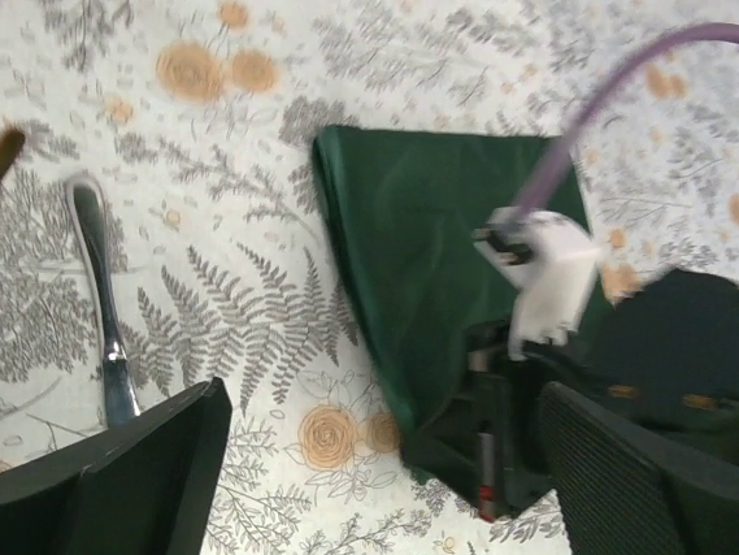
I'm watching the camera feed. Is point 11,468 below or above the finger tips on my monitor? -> Below.
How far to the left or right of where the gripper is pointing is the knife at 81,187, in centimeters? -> 16.3 centimeters left.
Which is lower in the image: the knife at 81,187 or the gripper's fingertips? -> The gripper's fingertips.
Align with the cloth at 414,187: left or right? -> Right.
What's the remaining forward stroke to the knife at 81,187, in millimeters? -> 163 millimeters.
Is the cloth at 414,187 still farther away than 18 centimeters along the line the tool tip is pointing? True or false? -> True.
